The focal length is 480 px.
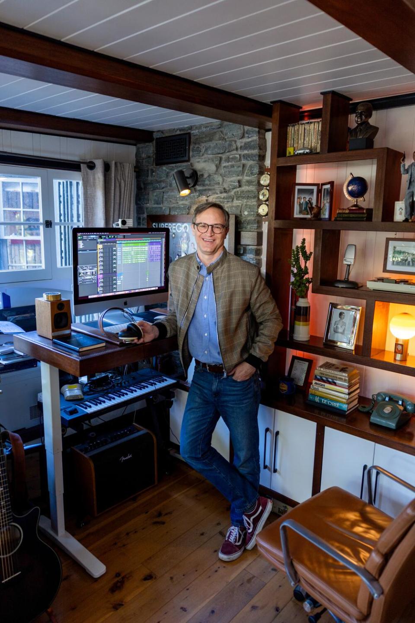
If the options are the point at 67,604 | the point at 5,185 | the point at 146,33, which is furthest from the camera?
the point at 5,185

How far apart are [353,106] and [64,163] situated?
2.02 m

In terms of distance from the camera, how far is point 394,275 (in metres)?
2.62

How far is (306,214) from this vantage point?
281 cm

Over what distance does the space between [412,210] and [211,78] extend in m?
1.13

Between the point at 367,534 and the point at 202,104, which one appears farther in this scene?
the point at 202,104

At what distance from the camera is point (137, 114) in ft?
10.3

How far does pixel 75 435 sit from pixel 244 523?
114 cm

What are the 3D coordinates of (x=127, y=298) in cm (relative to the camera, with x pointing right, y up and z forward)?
(-45, 7, 271)

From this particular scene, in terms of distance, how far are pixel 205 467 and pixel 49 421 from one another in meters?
0.83

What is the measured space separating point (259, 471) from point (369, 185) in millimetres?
1661

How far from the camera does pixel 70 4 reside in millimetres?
1509

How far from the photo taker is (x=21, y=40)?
172 centimetres

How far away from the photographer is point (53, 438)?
236 cm

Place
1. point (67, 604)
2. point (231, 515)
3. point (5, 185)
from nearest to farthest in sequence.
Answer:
point (67, 604) < point (231, 515) < point (5, 185)

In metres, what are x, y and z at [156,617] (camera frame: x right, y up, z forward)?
(-0.22, -1.31, 2.08)

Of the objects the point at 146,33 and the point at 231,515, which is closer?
the point at 146,33

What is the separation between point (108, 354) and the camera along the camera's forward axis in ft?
7.20

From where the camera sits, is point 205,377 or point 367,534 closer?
point 367,534

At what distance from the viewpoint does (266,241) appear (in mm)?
3057

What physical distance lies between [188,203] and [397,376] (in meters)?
1.86

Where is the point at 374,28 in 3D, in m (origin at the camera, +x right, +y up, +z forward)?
(0.46, 0.79, 1.35)

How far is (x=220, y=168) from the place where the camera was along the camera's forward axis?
3.24m
